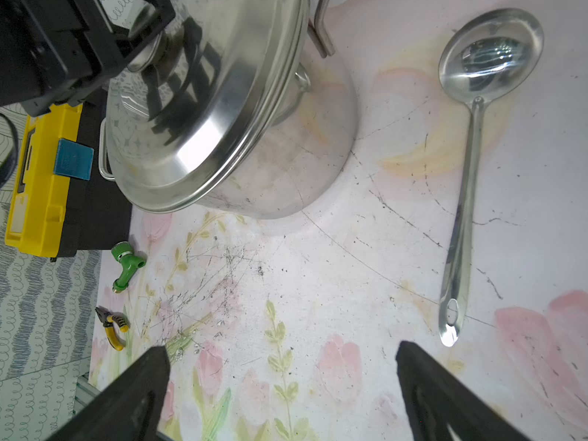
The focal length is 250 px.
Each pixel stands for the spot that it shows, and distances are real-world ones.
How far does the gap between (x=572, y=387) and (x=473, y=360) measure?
61 mm

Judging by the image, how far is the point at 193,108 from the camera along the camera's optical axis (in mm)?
189

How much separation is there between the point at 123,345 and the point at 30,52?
574 millimetres

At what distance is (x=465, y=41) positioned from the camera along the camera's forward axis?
0.755 feet

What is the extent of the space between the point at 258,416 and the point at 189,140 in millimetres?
344

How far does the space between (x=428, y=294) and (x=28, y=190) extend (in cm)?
66.7

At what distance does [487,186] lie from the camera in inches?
9.86

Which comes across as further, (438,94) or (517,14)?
(438,94)

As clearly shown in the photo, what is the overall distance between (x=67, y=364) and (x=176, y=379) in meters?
0.41

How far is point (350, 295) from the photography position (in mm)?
302

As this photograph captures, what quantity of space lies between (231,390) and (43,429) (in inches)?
22.64

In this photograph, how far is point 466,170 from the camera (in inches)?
10.21

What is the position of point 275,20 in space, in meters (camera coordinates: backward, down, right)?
(-0.174, -0.133, -0.013)

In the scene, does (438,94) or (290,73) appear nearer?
(290,73)

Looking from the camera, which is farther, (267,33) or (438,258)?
(438,258)

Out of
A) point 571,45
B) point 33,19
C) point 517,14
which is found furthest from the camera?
point 571,45

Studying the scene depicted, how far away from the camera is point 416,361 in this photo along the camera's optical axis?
0.284ft

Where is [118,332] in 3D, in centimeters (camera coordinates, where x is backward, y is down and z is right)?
(-54.2, 23.5, -39.8)

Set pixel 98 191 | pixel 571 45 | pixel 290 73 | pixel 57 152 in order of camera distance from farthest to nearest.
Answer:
pixel 98 191 → pixel 57 152 → pixel 571 45 → pixel 290 73

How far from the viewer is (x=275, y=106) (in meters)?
0.18

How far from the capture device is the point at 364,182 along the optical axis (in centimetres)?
30.9

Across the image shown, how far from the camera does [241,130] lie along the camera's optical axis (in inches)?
7.07

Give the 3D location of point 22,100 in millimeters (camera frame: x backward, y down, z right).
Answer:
(-130, -63, -154)
